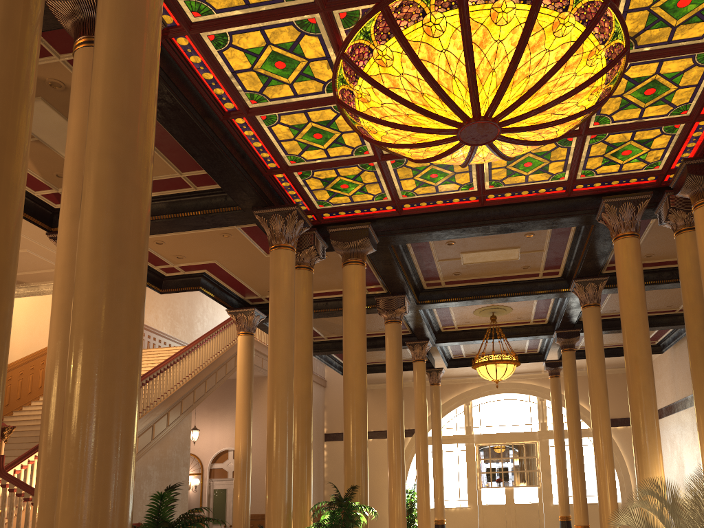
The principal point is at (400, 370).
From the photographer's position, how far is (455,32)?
5124 mm

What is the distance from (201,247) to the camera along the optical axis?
1028 centimetres

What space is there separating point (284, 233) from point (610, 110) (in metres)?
4.37

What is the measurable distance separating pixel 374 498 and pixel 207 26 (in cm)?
2096

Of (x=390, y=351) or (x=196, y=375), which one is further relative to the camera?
(x=196, y=375)

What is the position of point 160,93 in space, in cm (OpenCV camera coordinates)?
(-236, -270, 581)

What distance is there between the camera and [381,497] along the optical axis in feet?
80.4

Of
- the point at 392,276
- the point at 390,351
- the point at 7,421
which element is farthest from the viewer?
the point at 7,421

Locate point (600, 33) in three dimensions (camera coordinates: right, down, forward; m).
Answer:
(1.76, -3.02, 5.36)

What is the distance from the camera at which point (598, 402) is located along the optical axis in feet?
37.0

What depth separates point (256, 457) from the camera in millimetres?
19091

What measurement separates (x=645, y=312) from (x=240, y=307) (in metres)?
8.62

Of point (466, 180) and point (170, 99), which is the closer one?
point (170, 99)

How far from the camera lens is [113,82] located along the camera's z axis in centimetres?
328

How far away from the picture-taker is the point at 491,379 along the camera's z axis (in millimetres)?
14349

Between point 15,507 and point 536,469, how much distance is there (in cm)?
1826

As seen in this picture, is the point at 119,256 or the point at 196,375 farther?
the point at 196,375

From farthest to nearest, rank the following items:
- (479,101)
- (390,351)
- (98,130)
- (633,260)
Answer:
1. (390,351)
2. (633,260)
3. (479,101)
4. (98,130)

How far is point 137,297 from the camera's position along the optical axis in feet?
10.4

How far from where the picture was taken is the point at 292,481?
25.6 ft

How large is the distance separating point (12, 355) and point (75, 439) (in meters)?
13.3

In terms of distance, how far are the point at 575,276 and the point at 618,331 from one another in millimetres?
5022

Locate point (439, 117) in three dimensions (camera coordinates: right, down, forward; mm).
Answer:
(367, -2510, 5925)
